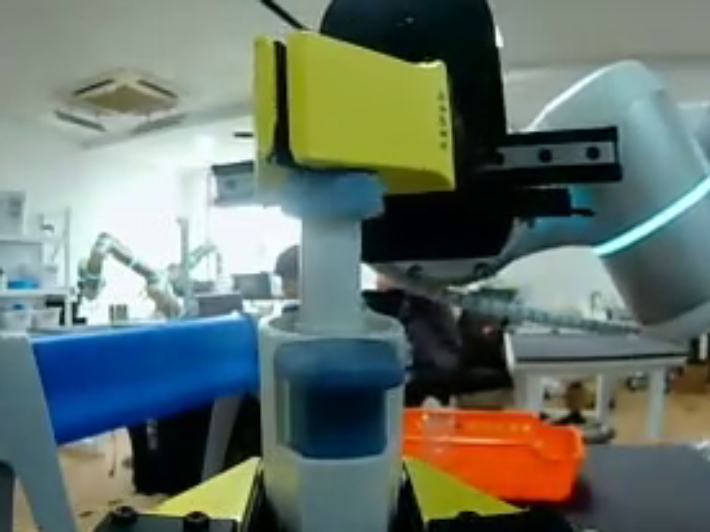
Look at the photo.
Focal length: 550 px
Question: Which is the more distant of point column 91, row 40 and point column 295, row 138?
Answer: Point column 91, row 40

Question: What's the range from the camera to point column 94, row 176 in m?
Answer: 5.25 metres

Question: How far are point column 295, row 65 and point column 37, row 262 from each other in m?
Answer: 5.31 metres

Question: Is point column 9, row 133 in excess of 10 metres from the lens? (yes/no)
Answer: No

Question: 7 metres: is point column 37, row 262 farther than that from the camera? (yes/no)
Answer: No

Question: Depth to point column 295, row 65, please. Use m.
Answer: 0.08 metres

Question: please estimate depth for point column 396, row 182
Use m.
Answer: 0.10 metres

